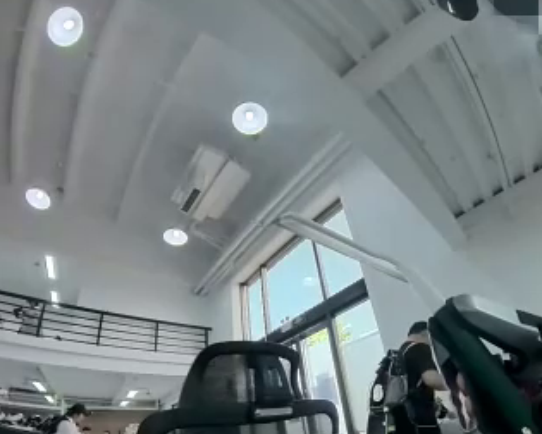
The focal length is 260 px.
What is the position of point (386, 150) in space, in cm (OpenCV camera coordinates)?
(71.5, -46.0, 163.5)

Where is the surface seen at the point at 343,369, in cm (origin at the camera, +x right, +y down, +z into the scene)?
(100.6, 216.6, 319.4)

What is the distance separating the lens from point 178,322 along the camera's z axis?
6.054 meters

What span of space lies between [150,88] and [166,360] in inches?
215.93

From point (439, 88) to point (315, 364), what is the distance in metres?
3.885

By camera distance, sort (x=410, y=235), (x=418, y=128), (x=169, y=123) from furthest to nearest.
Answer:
(x=169, y=123), (x=410, y=235), (x=418, y=128)

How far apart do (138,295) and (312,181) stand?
471.1cm

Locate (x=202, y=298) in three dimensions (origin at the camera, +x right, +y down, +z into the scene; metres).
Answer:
(-1.910, 2.102, 6.827)

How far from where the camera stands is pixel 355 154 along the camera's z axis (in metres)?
4.321

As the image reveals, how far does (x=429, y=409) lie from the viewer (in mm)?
1124

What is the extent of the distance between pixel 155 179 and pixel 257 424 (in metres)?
5.939

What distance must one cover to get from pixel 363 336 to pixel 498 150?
2.778 meters

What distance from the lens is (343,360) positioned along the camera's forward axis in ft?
10.746

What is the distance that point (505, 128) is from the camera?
1677mm

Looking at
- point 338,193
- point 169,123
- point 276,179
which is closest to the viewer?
point 338,193

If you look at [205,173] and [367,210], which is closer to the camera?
[367,210]

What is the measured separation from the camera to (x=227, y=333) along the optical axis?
5539 mm

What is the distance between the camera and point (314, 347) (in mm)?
3826

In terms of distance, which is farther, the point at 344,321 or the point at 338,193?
the point at 338,193

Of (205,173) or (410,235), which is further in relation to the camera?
(205,173)

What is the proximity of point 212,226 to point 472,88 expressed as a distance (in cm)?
560.8

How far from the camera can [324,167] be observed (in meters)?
4.472

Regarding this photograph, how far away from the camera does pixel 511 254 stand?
188.9 cm
